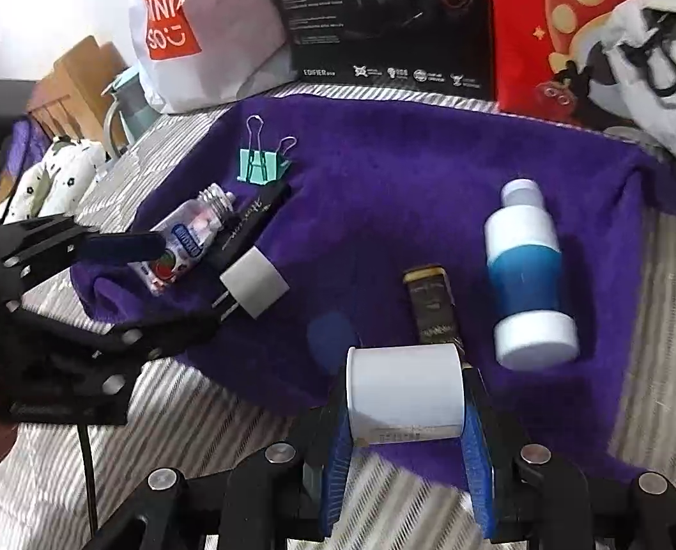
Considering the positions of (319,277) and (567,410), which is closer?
(567,410)

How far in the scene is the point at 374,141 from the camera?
11.06 inches

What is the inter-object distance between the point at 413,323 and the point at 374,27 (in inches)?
10.28

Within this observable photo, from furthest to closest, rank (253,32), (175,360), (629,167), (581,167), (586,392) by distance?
(253,32) → (175,360) → (581,167) → (629,167) → (586,392)

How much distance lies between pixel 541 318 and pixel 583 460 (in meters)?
0.061

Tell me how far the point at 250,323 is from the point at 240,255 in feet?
0.169

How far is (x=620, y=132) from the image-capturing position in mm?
224

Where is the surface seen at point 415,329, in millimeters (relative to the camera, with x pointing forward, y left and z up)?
(196, -39, -28)

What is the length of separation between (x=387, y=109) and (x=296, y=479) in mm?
252

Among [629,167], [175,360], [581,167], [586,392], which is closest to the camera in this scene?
[586,392]

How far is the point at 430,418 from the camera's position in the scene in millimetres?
98

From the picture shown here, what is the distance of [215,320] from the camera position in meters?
0.183

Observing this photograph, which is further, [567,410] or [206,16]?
[206,16]

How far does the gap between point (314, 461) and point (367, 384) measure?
0.101 feet

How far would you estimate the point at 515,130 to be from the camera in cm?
22.0

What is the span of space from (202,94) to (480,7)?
1.007 feet

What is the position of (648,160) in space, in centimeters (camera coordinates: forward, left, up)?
(16.4, -17.2, 6.7)

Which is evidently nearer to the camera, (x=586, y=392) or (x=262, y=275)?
(x=586, y=392)

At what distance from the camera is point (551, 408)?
0.493ft

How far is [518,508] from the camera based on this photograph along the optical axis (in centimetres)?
6.1

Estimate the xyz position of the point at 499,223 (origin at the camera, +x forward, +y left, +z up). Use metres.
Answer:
(0.180, -0.079, 0.026)

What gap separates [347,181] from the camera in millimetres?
275

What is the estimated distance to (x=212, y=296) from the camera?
0.826ft
